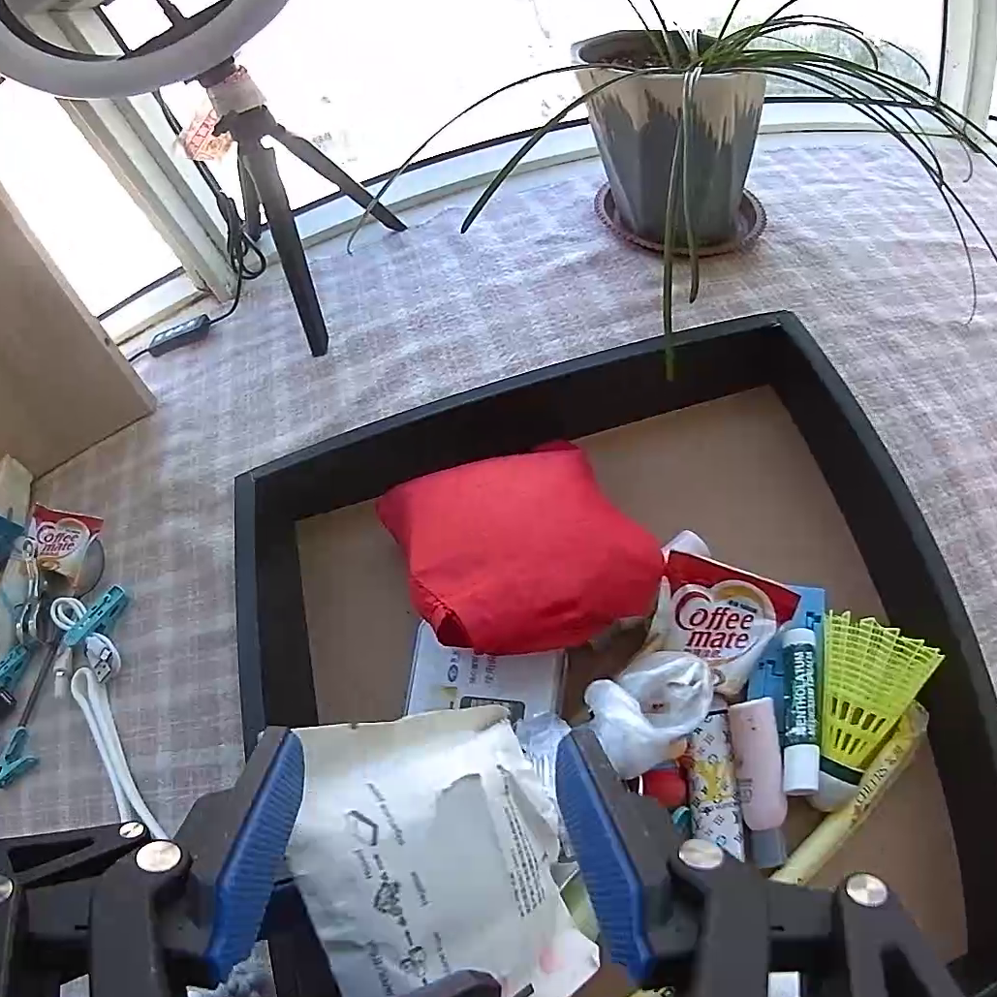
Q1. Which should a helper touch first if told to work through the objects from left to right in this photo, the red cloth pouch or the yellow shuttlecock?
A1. The red cloth pouch

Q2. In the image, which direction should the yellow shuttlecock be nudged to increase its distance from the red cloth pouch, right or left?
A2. Right

